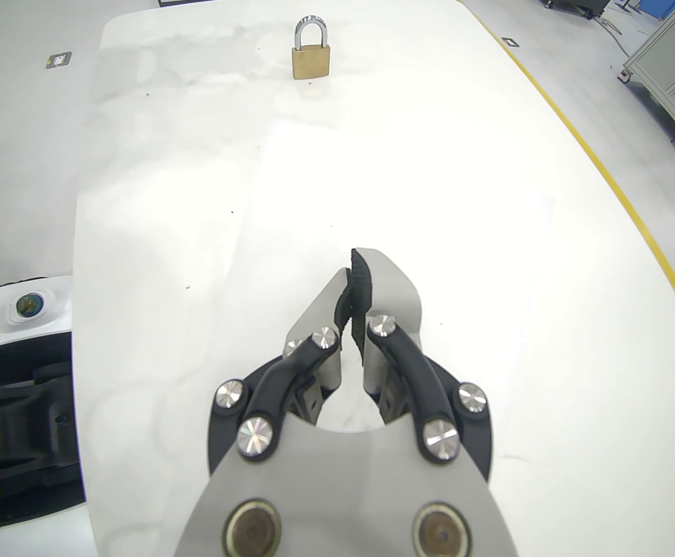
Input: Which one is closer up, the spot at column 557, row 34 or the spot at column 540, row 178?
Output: the spot at column 540, row 178
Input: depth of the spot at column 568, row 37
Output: 209.8 cm
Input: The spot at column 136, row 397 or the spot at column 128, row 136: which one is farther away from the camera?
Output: the spot at column 128, row 136
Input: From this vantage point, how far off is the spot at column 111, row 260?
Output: 20.5 cm
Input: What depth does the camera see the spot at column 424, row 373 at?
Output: 7.4 cm
